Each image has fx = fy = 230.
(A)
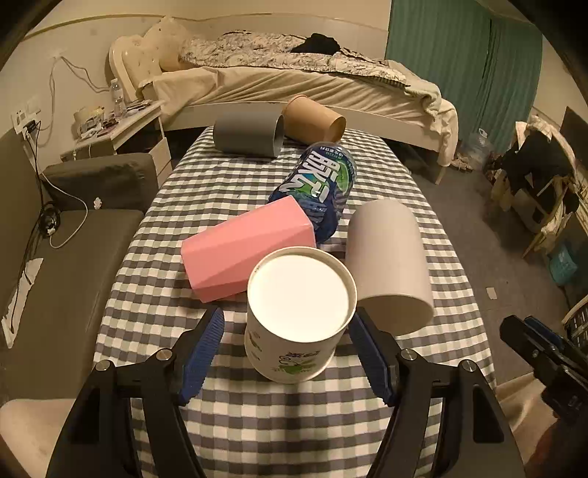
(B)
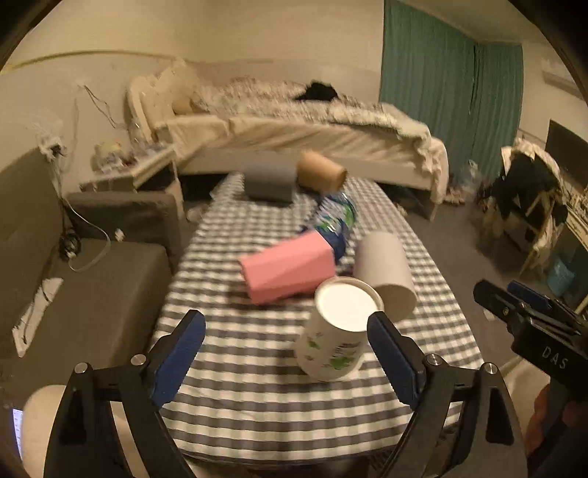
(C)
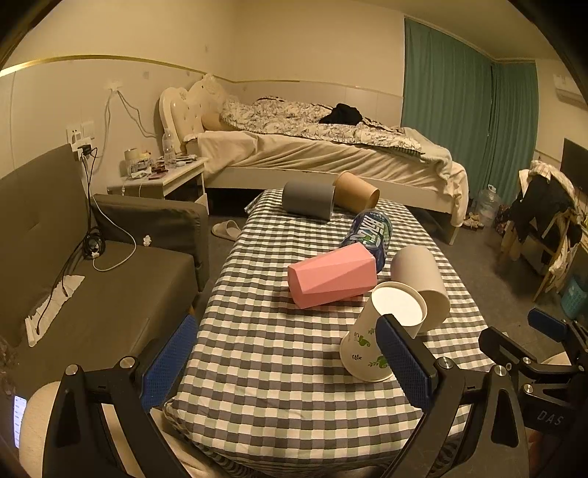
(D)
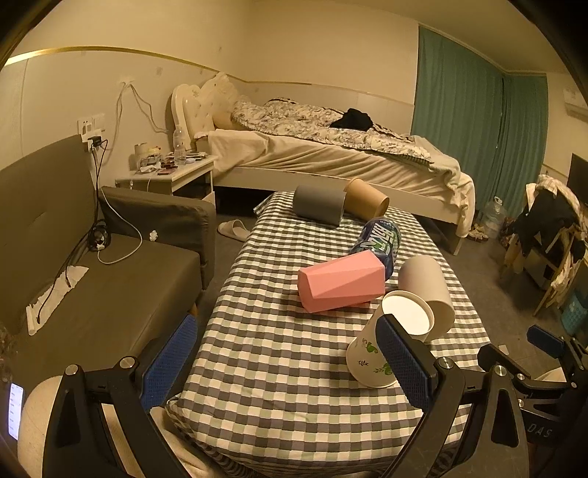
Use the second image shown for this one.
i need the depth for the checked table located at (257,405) The depth of the checked table located at (257,405) is 16.3 centimetres.
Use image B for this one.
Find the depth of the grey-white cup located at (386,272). The grey-white cup located at (386,272) has a depth from the camera of 20.4 centimetres.
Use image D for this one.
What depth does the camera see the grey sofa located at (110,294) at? The camera sees the grey sofa located at (110,294) at a depth of 47.5 centimetres.
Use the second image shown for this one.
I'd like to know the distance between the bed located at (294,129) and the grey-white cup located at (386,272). The real-world distance between the bed located at (294,129) and the grey-white cup located at (386,272) is approximately 116.2 centimetres.
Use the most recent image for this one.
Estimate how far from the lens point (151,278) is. Along the camera's viewing axis, point (151,278) is 55.4 centimetres out.
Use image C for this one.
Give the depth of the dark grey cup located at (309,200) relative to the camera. The dark grey cup located at (309,200) is at a depth of 42.5 centimetres.
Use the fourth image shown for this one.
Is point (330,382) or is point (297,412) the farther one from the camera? Between point (330,382) and point (297,412), the more distant from the lens is point (330,382).
